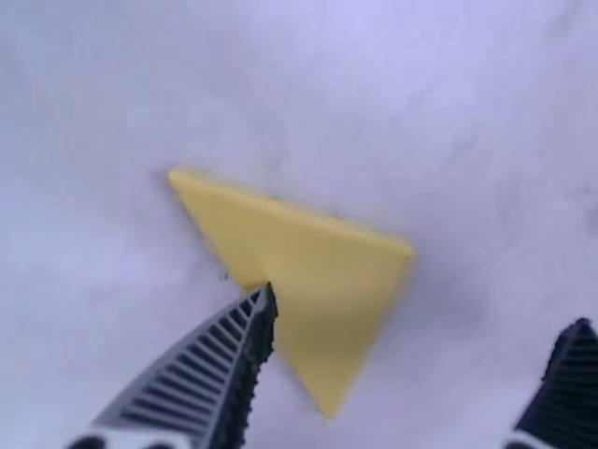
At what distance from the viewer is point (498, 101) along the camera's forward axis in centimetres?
10.9

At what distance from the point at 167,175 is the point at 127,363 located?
2.62 inches

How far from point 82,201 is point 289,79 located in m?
0.066

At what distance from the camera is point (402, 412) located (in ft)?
0.477

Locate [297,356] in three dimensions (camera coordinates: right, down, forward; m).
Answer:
(0.000, 0.040, 0.132)

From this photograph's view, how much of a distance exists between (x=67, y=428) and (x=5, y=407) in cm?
2.2

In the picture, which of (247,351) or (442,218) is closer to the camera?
(247,351)

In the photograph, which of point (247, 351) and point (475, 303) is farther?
point (475, 303)

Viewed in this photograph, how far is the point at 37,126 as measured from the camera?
11.0 centimetres

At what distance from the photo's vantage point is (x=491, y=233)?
122mm

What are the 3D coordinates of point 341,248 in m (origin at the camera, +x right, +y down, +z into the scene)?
(0.012, 0.006, 0.119)

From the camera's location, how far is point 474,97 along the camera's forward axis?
4.28 inches

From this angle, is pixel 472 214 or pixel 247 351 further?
pixel 472 214

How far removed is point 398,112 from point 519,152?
3.5 cm

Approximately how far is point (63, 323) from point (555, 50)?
0.158 m

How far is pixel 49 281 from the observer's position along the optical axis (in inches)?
4.99

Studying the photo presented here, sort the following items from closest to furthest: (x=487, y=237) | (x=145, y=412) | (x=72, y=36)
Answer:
(x=145, y=412)
(x=72, y=36)
(x=487, y=237)

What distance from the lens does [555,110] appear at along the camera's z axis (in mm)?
110

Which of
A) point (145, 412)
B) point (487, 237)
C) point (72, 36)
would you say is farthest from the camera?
point (487, 237)

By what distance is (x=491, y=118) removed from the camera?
111 mm

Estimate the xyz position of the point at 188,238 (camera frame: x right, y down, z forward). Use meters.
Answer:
(-0.032, 0.003, 0.121)

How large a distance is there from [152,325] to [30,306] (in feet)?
0.123

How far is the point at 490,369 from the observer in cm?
13.9
